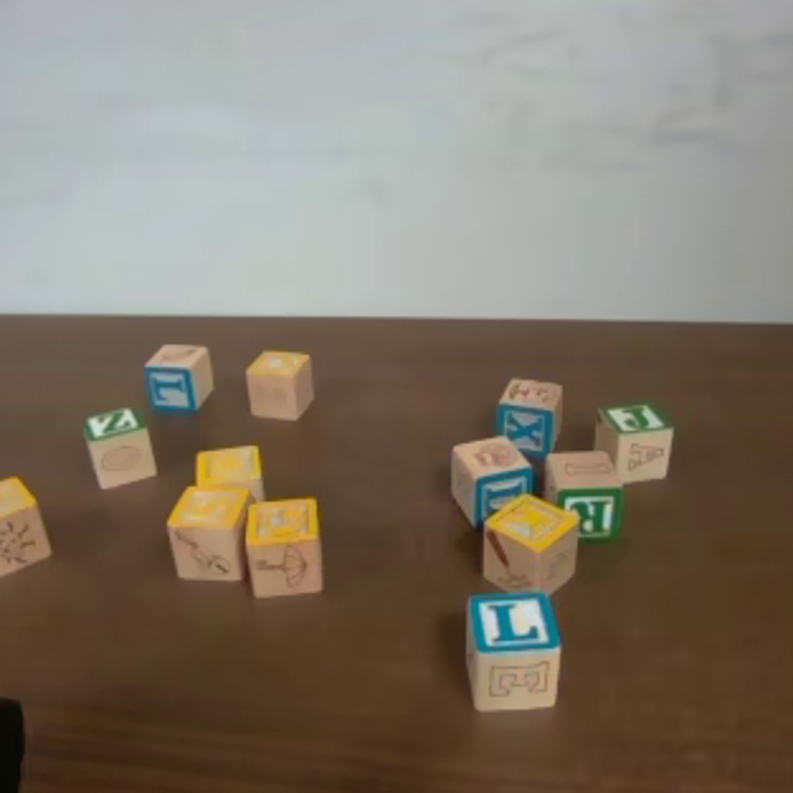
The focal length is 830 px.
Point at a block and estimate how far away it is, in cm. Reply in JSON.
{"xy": [513, 632], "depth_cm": 29.9}
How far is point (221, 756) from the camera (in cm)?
29.2
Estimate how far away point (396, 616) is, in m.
0.35
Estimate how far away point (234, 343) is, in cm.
60.1
